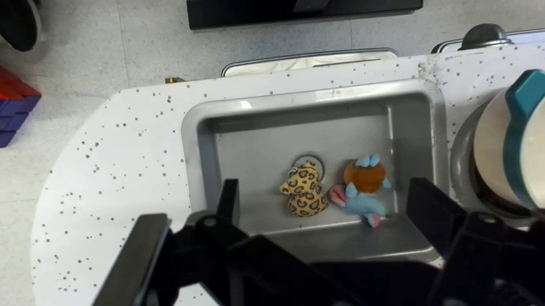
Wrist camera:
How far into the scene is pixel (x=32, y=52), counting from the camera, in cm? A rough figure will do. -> 87
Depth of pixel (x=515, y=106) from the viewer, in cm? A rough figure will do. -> 23
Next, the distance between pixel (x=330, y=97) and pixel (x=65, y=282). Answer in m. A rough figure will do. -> 0.34
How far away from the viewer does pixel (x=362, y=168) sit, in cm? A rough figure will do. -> 35
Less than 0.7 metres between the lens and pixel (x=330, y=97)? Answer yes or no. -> yes
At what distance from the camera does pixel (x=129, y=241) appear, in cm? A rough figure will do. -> 10
